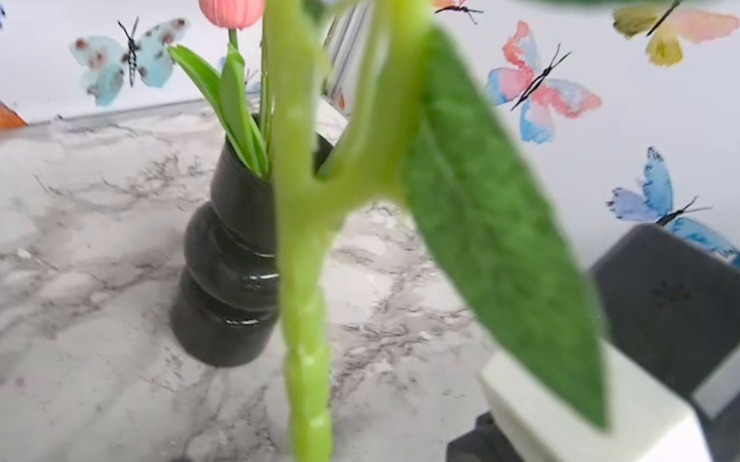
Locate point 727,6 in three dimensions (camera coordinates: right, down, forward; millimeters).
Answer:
(383, -230, 633)

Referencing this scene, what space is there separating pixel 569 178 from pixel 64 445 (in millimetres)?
651

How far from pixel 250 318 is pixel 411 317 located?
0.218m

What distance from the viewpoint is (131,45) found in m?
0.623

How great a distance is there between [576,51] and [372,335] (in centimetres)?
43.3

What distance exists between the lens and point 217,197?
15.70 inches

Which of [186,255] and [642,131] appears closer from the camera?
[186,255]

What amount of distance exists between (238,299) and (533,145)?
515 mm

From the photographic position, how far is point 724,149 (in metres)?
0.676

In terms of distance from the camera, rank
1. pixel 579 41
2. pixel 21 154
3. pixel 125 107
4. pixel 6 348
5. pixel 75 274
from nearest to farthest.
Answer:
pixel 6 348 → pixel 75 274 → pixel 21 154 → pixel 125 107 → pixel 579 41

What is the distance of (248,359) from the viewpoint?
19.22 inches

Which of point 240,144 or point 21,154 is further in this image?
point 21,154

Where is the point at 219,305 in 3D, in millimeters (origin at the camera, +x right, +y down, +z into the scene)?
(-120, 54, 447)

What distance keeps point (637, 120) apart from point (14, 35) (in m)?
0.706

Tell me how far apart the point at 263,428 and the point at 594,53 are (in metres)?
0.571

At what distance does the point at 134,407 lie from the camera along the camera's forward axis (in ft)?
1.380

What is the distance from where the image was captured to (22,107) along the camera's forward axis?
1.861ft

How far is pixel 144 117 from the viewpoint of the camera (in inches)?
25.93

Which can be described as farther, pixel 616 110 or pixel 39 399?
pixel 616 110

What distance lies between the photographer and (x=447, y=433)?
537mm

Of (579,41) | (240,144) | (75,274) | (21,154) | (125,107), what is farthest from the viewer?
(579,41)

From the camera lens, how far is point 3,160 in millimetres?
522

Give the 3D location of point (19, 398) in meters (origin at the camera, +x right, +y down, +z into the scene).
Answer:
(-0.244, 0.108, 0.386)
